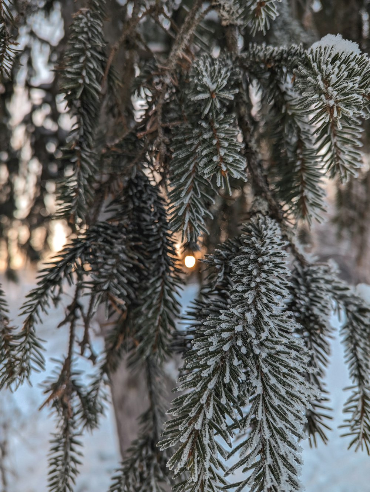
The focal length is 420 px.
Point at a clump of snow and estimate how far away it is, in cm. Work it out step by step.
Position in the image: (337, 45)
Edges: (314, 43), (360, 49)
Apparent size = √((360 − 314)² + (49 − 43)²) = 46 px
Physical size ≈ 3.6 cm
Distance = focal length × physical size / apparent size = 420 × 3.6 / 46 = 32.9 cm
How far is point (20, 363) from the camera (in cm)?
34.6
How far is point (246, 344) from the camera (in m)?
0.30
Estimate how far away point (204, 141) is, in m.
0.34
